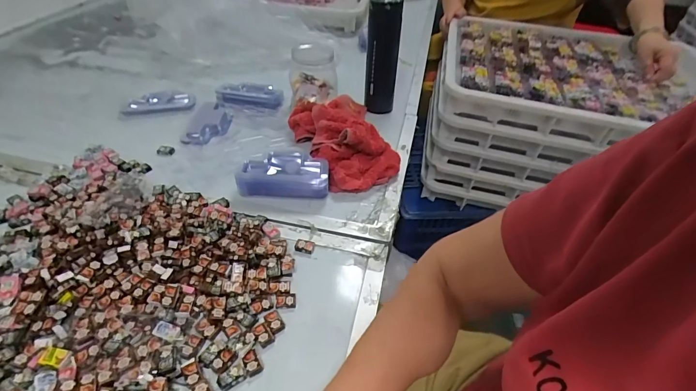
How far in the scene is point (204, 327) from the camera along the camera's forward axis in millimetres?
424

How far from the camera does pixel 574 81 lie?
79.1cm

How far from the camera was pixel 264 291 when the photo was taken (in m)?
0.458

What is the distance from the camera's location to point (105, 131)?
0.671 metres

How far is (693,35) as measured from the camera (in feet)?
5.314

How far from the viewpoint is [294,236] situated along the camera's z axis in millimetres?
534

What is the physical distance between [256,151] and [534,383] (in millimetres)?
543

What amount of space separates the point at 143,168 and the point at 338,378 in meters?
0.483

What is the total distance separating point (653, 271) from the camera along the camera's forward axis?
0.192 m

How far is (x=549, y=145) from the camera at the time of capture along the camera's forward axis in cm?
74.6

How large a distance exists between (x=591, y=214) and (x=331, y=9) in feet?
3.388

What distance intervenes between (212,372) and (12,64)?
91.0 centimetres

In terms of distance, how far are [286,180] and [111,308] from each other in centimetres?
26.7

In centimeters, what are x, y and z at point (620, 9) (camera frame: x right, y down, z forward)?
(76.7, -52.5, 103.9)

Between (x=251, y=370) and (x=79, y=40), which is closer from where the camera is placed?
(x=251, y=370)

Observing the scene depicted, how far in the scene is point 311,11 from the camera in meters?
1.073

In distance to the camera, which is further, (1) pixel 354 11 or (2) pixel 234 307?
(1) pixel 354 11

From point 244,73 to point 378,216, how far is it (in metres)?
0.569

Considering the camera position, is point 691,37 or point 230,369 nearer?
point 230,369

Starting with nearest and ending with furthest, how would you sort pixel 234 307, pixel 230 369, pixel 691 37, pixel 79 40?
pixel 230 369, pixel 234 307, pixel 79 40, pixel 691 37

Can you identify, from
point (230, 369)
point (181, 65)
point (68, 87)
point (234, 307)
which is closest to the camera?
point (230, 369)

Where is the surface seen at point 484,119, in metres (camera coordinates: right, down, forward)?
(0.279, -0.156, 0.754)

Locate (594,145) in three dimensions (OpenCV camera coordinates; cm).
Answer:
(48.3, -9.7, 72.2)
